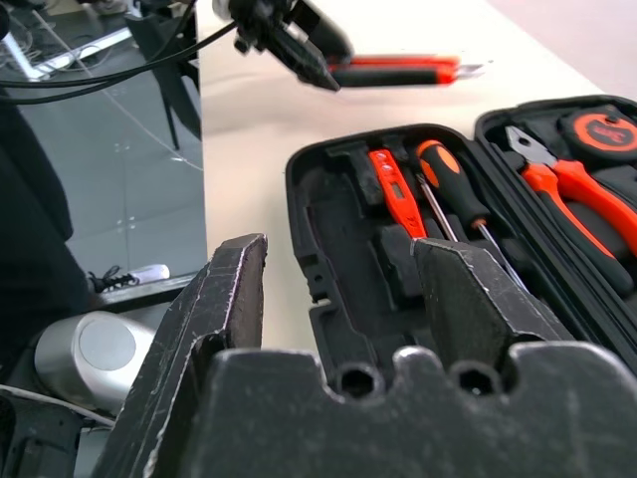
Q1. Tell me the distance from the camera to point [406, 69].
A1. about 0.332 m

Q2. hey which is further back, point [408, 343] or point [478, 203]
A2. point [478, 203]

Q3. Distance of point [577, 110] from the lens?
A3. about 0.316 m

